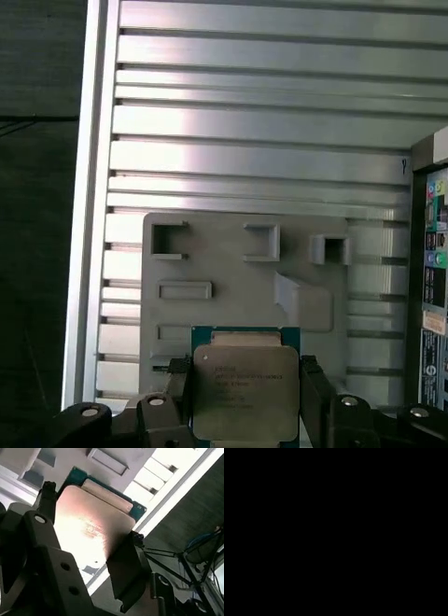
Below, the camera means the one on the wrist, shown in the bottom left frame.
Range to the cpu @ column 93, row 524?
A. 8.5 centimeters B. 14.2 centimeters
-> B.
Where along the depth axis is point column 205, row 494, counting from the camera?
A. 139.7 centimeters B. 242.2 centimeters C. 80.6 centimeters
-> A.
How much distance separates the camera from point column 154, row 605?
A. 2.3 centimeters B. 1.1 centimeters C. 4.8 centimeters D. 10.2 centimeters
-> D.
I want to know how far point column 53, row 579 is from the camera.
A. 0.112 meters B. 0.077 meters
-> B.
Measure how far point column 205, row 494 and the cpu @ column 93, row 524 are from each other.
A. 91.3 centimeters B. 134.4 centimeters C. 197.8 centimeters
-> B.
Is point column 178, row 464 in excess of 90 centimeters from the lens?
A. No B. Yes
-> A.
